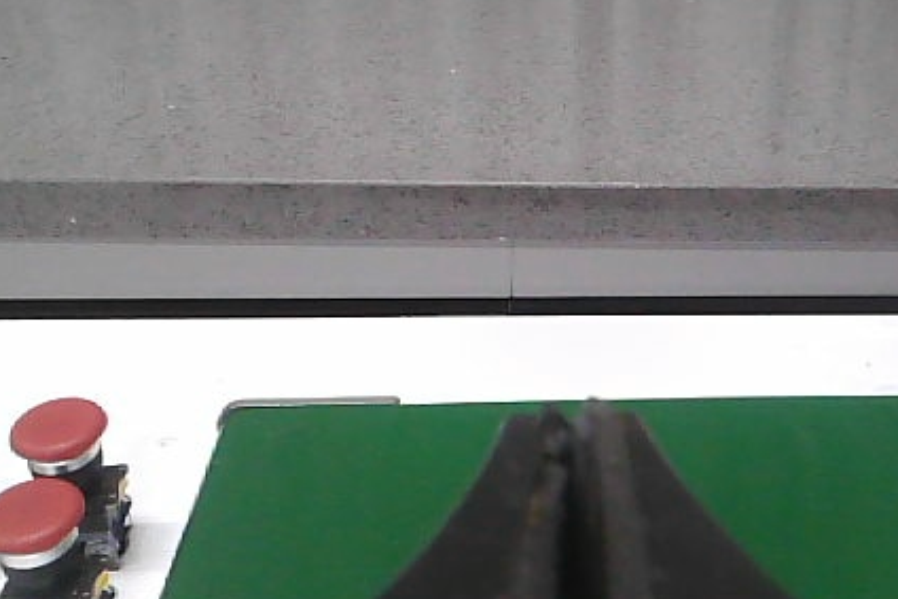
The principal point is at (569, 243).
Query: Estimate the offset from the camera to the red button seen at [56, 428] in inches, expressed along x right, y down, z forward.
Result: (-8.6, 3.1, 17.5)
